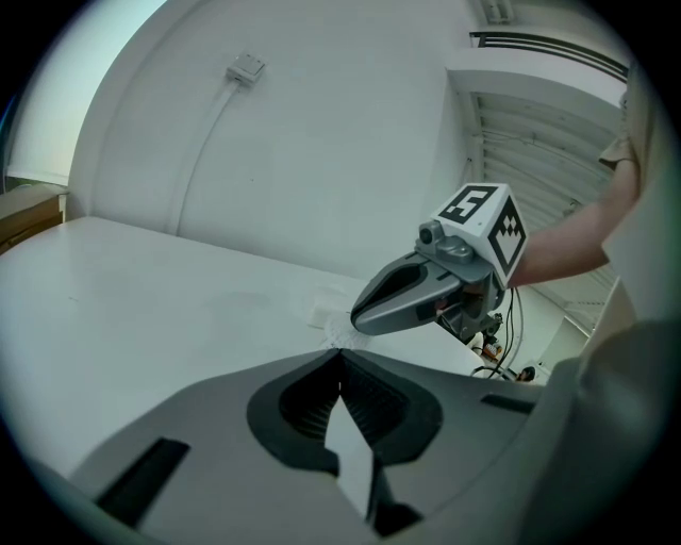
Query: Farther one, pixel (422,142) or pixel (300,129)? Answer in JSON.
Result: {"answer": "pixel (422,142)"}
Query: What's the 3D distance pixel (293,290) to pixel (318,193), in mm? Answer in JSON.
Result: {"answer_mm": 386}
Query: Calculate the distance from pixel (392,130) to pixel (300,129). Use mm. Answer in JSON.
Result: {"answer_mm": 465}
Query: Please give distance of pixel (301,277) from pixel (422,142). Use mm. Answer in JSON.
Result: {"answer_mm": 1037}
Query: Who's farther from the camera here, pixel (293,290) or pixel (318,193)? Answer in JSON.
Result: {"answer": "pixel (318,193)"}
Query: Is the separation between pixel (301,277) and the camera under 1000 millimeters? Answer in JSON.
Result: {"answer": true}
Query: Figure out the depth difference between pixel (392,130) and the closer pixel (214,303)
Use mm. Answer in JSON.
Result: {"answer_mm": 380}
